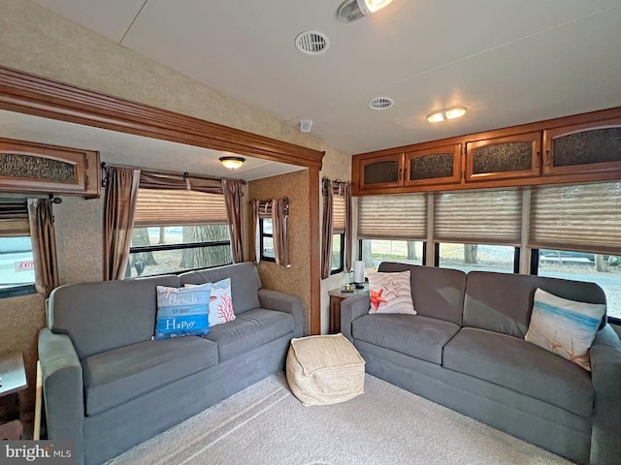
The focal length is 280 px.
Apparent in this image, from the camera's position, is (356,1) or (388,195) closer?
(356,1)

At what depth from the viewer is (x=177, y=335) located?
2.33 meters

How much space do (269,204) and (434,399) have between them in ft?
8.35

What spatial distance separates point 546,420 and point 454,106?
2298 millimetres

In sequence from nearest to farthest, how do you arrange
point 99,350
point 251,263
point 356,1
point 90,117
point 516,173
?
point 356,1, point 90,117, point 99,350, point 516,173, point 251,263

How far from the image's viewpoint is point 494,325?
2.52 m

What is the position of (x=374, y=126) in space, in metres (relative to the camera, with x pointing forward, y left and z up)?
(2.74, -0.62, 1.04)

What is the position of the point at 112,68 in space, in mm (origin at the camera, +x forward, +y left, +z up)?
(1702, 1210, 1003)

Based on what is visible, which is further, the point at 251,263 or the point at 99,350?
the point at 251,263

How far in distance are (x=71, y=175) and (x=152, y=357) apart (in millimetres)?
1374

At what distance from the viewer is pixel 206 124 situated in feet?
6.97

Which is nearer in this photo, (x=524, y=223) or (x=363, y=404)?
(x=363, y=404)

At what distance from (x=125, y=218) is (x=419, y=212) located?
3.22m

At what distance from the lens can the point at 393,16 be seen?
56.1 inches

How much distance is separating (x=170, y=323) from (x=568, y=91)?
136 inches

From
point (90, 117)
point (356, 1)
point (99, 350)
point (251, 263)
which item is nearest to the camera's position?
point (356, 1)

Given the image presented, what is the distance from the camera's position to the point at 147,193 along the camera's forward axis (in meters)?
2.79

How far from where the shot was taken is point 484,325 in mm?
2564

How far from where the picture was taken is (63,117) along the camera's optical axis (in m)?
1.53

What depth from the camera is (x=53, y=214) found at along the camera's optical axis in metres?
2.23

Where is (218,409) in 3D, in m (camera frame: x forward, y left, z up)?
(2.21, 0.73, -1.40)

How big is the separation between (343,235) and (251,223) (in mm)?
1236

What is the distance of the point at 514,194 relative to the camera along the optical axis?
287 centimetres
